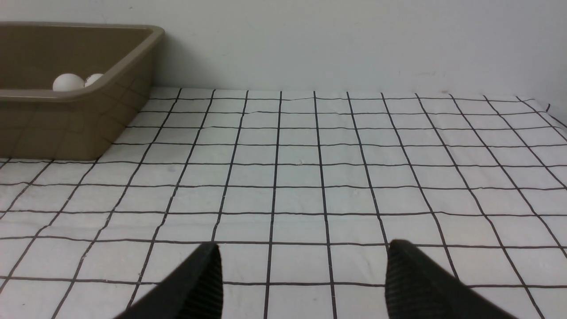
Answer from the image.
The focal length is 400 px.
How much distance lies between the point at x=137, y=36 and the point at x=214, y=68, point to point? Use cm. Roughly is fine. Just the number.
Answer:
11
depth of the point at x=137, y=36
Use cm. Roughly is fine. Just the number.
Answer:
53
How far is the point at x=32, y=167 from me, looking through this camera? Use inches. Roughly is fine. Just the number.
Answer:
17
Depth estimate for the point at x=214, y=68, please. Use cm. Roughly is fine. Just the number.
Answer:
58
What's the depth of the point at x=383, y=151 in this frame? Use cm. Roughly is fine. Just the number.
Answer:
46
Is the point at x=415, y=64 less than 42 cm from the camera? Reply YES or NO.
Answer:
NO
